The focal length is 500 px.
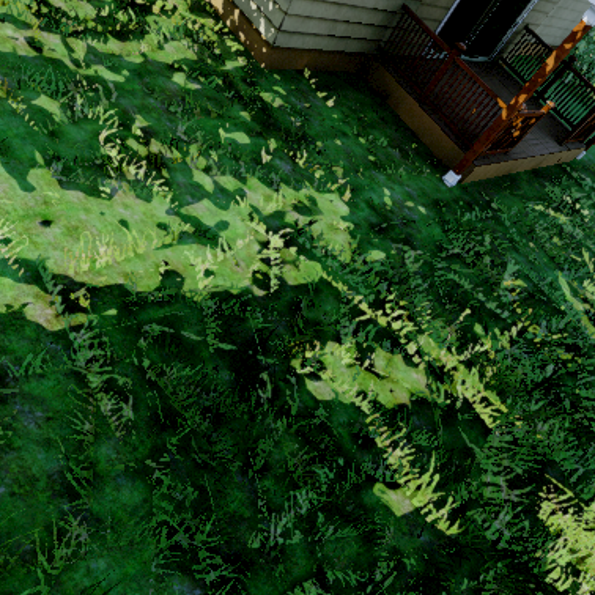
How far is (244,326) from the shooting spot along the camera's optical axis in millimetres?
5028

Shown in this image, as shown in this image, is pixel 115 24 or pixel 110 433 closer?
pixel 110 433

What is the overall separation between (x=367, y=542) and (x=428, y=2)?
934 cm

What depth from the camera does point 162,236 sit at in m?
5.26

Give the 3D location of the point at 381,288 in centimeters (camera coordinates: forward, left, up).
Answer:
(635, -102, 8)

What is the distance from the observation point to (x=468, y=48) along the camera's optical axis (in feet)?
38.9

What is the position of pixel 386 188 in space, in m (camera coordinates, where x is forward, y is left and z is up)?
(7.96, -1.31, 1.62)

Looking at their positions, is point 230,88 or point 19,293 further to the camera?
point 230,88

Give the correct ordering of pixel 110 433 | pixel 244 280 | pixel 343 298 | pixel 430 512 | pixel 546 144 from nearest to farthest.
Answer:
pixel 110 433 → pixel 430 512 → pixel 244 280 → pixel 343 298 → pixel 546 144

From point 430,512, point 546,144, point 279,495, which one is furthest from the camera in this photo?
point 546,144

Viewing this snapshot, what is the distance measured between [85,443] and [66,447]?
0.14 metres

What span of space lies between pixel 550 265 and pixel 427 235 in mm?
2622

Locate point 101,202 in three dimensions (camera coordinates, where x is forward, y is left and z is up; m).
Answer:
(5.17, 2.04, 0.96)

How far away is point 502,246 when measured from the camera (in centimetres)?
836

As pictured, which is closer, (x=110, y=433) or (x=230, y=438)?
(x=110, y=433)

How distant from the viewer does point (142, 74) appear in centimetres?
687

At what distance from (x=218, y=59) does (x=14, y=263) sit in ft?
16.9

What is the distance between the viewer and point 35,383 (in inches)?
146

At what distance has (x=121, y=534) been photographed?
3.35 m

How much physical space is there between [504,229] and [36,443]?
7.93 metres

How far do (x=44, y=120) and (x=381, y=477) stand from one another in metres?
5.15

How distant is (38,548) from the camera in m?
2.95

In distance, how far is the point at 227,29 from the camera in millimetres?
8665
